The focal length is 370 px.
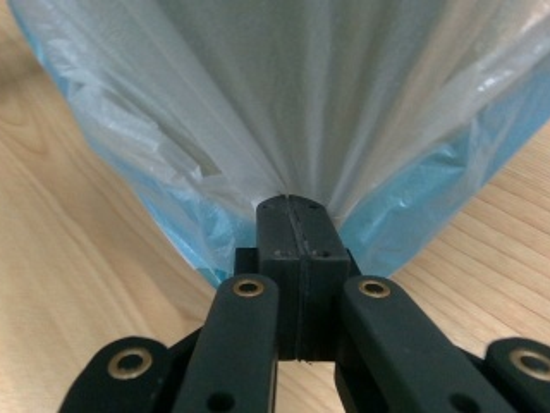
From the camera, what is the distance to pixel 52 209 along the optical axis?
0.594 feet

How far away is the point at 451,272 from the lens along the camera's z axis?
0.471ft

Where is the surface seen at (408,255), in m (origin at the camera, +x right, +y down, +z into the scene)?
(0.049, 0.018, 0.141)

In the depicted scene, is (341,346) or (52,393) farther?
(52,393)

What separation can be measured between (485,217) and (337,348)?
10.9cm

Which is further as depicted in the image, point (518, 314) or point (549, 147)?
point (549, 147)

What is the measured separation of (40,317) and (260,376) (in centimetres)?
13.4

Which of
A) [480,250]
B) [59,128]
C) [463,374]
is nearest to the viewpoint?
[463,374]

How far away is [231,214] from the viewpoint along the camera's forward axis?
12.7cm

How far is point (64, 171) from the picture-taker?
0.649 ft

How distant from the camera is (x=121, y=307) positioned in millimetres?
145

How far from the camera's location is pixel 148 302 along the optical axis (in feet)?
0.476

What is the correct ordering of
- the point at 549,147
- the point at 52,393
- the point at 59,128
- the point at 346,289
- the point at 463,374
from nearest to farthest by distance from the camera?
the point at 463,374 < the point at 346,289 < the point at 52,393 < the point at 549,147 < the point at 59,128

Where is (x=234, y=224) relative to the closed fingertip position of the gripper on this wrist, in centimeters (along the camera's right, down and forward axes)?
(-1.7, -0.2, 1.4)

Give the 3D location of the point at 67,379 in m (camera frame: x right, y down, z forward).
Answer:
(-0.074, 0.062, 0.129)

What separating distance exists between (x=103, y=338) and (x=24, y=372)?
30 millimetres

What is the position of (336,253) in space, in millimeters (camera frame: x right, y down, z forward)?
(13, 10, 80)

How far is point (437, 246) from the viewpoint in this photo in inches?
5.92

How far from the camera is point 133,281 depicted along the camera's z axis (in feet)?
0.498

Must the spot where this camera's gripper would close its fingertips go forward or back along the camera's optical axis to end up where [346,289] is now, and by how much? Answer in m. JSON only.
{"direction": "back", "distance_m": 0.040}

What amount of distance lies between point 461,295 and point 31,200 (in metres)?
0.203

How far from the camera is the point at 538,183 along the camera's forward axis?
16.6 cm

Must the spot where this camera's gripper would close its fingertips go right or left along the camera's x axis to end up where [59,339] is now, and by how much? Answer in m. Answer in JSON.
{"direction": "left", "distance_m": 0.086}

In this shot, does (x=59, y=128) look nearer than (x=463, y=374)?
No

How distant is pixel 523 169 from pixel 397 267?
0.085m

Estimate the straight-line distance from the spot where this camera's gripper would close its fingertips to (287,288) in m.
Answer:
0.034

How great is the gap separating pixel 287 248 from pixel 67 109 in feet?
0.718
